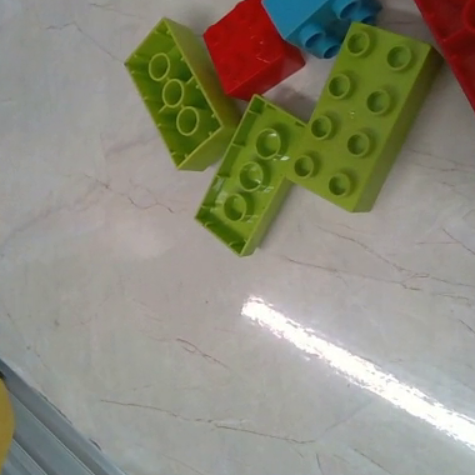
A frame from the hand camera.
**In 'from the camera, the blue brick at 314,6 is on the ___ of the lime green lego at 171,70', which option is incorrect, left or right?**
left

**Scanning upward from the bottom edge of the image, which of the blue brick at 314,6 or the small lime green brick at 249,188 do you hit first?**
the small lime green brick

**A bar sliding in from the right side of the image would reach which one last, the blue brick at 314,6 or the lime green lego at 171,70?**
the lime green lego

